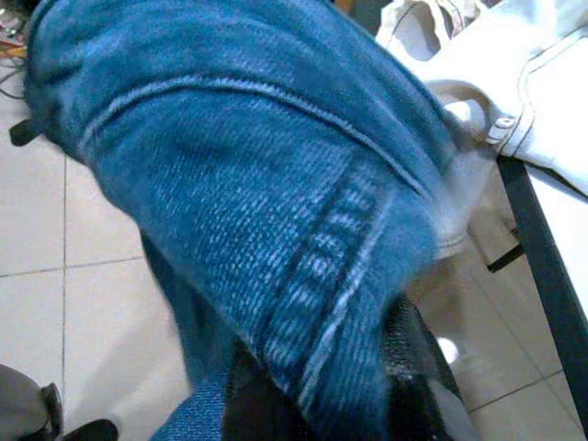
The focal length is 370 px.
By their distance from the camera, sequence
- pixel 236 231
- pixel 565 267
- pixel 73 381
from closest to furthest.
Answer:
pixel 236 231 → pixel 565 267 → pixel 73 381

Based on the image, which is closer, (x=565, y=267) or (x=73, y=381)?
(x=565, y=267)

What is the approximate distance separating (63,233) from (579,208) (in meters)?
0.965

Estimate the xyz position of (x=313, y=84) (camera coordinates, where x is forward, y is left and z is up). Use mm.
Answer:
(68, -4, 25)

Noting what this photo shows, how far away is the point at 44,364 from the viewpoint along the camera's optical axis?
2.331 feet

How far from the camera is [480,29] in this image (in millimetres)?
239

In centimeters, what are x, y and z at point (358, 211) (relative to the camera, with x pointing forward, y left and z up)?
(5.7, -1.0, 0.1)

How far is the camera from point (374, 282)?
6.1cm

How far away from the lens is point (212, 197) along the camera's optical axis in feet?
0.207

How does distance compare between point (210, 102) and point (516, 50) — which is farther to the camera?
point (516, 50)

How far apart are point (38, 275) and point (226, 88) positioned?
0.929m

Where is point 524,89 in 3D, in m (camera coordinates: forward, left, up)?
(0.196, -0.125, 0.069)

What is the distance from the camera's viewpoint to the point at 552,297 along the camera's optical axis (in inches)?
7.39

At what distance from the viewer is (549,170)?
20.2cm

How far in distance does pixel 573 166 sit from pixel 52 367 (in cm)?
85.2

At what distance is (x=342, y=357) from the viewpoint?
56 mm

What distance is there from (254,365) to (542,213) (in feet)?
0.647

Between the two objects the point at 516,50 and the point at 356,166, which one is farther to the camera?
the point at 516,50

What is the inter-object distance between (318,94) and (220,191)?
25 mm

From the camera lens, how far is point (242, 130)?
0.218ft

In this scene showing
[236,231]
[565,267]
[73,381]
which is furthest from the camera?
[73,381]

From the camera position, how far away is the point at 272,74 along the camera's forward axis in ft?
0.231

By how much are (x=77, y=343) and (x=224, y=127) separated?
33.09 inches
